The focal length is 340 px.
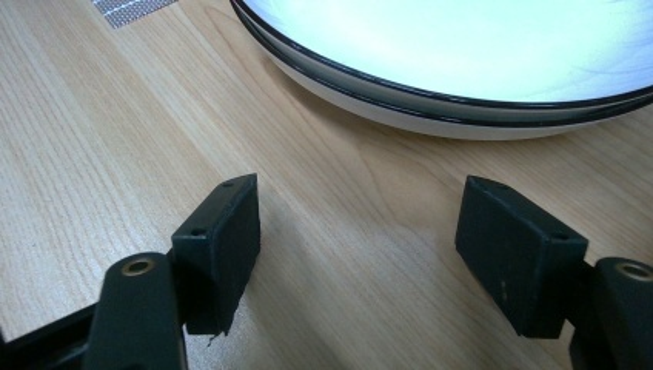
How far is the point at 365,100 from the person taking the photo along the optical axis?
9.2cm

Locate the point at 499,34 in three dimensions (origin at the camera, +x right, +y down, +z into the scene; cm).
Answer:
(7.2, -6.2, 13.7)

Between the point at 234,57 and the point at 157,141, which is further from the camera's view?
the point at 234,57

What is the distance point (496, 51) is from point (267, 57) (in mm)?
95

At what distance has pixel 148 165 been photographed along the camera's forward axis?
0.120m

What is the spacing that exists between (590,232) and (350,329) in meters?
0.083

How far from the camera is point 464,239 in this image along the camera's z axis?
0.097 metres

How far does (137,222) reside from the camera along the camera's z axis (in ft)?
0.358

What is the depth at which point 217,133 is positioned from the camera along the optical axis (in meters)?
0.127

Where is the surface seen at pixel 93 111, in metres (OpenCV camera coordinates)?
(-0.093, -0.029, 0.132)

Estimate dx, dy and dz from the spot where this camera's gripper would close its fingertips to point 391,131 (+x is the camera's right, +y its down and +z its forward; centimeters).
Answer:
(1.6, -2.6, 1.4)

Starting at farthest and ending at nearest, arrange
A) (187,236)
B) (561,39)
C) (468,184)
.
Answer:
(561,39) > (468,184) > (187,236)

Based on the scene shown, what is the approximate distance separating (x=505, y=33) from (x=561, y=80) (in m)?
0.032

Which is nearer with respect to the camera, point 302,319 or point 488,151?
point 302,319

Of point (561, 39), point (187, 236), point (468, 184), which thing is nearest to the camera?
point (187, 236)

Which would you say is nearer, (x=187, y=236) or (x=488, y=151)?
(x=187, y=236)

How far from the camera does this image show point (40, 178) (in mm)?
118

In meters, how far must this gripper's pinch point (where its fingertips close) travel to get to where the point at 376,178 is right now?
0.013

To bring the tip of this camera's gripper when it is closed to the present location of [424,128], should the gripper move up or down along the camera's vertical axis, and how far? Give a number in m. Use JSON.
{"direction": "up", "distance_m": 0.023}

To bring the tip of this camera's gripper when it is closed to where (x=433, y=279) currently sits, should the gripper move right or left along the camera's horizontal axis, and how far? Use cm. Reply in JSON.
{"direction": "right", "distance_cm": 2.3}

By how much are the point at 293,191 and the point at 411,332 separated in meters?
0.056

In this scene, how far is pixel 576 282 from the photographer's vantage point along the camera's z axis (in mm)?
63

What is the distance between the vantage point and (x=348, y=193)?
114 millimetres

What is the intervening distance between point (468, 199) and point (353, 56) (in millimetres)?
77

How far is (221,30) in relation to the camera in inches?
6.15

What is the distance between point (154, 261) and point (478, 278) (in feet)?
0.268

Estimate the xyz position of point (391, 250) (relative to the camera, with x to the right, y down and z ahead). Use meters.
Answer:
(0.021, 0.021, 0.104)
